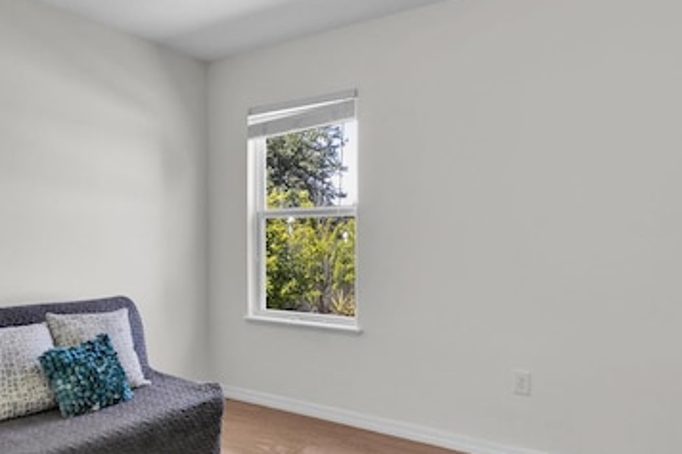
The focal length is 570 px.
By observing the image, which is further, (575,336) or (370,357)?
(370,357)

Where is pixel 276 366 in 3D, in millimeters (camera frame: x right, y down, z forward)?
(-455, 958, 3812)

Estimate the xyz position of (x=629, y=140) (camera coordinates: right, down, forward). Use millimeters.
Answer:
(1298, -392, 2853)

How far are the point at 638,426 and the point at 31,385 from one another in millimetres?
2758

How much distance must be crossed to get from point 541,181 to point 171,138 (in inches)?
93.3

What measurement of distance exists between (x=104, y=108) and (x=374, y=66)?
1680 mm

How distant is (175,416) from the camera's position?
2.46 m

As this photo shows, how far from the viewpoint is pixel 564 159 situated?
9.82ft

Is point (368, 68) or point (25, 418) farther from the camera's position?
point (368, 68)

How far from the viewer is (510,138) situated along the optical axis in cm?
312

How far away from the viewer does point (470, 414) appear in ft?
10.4

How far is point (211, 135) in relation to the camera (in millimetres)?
4154

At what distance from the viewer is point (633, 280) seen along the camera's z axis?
2835mm

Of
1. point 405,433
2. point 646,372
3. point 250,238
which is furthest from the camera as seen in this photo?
point 250,238

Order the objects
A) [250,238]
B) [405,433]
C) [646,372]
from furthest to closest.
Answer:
[250,238]
[405,433]
[646,372]

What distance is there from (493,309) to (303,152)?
1.60 m

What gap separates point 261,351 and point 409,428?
44.4 inches

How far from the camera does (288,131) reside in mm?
3803

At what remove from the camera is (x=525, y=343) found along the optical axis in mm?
3057

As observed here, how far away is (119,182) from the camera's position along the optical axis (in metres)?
3.47

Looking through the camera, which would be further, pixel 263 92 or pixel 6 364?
pixel 263 92

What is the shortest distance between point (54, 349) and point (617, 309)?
8.63 feet

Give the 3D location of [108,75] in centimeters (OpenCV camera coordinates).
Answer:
(-147, -95, 339)
